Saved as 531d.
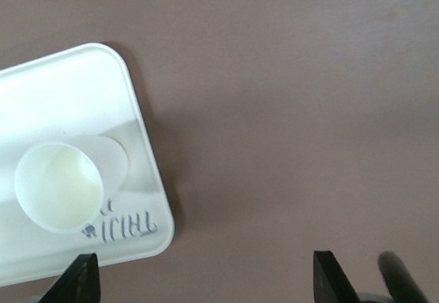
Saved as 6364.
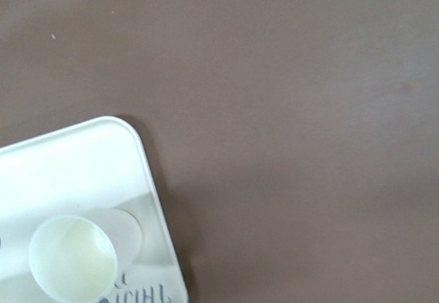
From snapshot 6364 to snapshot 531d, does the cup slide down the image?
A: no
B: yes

A: no

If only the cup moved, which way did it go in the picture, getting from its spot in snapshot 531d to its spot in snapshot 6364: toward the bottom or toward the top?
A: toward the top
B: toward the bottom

B: toward the bottom

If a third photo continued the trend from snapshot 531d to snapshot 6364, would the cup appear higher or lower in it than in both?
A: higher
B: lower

B: lower

